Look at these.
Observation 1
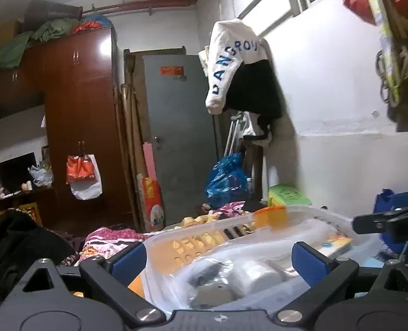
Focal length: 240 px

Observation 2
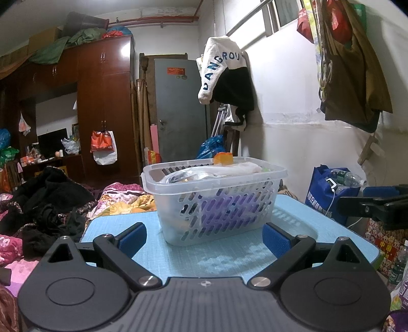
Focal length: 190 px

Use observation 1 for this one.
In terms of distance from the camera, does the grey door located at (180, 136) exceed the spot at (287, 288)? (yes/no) Yes.
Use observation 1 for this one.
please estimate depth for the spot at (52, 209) About 2.14 m.
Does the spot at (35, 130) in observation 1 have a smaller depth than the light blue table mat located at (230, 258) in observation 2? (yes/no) No.
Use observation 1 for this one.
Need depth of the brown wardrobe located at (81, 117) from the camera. About 2.14 m.
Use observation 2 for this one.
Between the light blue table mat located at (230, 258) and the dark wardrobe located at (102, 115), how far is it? About 2.49 m.
